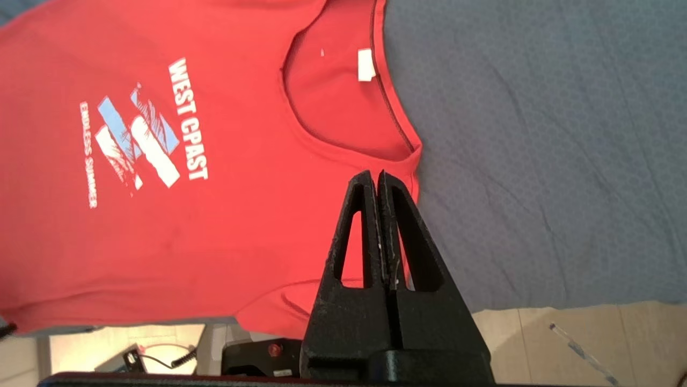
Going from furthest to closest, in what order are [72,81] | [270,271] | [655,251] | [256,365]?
[256,365] > [72,81] > [270,271] > [655,251]

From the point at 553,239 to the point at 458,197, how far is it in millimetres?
86

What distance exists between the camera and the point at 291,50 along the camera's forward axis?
0.340 meters

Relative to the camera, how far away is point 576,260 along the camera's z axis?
294 millimetres

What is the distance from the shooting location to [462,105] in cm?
30.4

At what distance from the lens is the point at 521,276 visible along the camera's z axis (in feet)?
1.025

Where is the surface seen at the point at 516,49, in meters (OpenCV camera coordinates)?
(0.145, -0.123, 0.291)

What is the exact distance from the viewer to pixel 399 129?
309 mm

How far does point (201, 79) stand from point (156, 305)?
0.882 ft

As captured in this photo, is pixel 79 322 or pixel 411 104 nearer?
pixel 411 104

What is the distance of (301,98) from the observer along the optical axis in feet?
1.105

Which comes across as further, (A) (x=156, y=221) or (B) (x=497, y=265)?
(A) (x=156, y=221)

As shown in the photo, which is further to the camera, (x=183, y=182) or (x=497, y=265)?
(x=183, y=182)

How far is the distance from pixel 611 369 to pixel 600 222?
2.232ft

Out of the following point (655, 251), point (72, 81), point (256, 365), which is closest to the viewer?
point (655, 251)

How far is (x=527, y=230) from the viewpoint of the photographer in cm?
29.5

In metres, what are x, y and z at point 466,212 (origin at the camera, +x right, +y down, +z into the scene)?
(0.106, 0.016, 0.306)

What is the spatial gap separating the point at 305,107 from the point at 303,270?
0.162 meters

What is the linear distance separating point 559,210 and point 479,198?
0.064m

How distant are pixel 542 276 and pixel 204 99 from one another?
0.386 m

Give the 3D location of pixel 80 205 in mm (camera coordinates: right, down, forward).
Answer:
(-339, 14, 429)

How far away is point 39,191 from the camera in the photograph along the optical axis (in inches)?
17.73

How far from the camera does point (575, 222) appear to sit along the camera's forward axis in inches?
11.18
